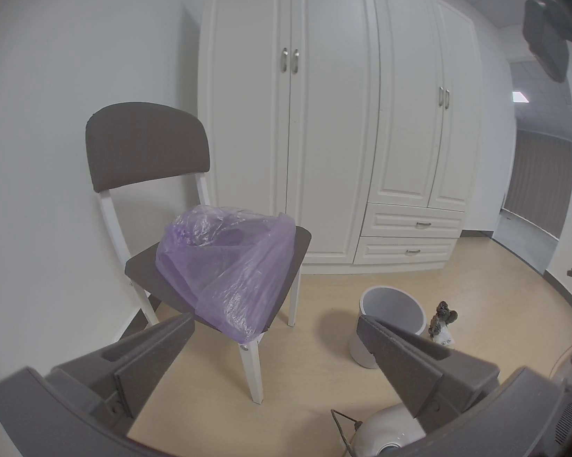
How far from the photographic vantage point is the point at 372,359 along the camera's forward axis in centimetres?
49.1

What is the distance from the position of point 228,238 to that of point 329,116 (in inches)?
25.58

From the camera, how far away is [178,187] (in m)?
0.863

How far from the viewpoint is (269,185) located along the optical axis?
79.7 cm

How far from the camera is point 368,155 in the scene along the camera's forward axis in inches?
29.60

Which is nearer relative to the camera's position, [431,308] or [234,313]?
[234,313]

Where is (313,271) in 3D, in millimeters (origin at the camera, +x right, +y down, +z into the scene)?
(161, 248, 1020)

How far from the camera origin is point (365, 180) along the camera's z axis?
0.800 m

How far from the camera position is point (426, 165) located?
77.2cm

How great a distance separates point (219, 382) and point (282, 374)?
21.0cm

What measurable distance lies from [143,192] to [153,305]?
1.683ft

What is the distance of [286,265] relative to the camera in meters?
0.336

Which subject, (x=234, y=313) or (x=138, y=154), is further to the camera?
(x=138, y=154)

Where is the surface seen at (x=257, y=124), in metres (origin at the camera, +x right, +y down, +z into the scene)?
(-0.115, -0.434, 0.685)

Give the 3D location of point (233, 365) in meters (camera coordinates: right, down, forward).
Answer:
(-0.176, 0.481, 0.517)

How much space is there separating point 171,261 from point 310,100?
759mm

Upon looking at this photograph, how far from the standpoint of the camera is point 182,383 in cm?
41.8

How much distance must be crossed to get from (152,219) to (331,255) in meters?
0.910

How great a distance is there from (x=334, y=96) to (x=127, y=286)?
1118 millimetres

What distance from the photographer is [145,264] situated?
1.085ft

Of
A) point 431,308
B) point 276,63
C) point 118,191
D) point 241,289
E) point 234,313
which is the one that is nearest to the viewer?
point 234,313

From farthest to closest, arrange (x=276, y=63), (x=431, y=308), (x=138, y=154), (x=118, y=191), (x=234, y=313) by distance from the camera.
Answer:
(x=431, y=308), (x=276, y=63), (x=118, y=191), (x=138, y=154), (x=234, y=313)

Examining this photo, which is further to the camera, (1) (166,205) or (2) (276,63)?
(1) (166,205)
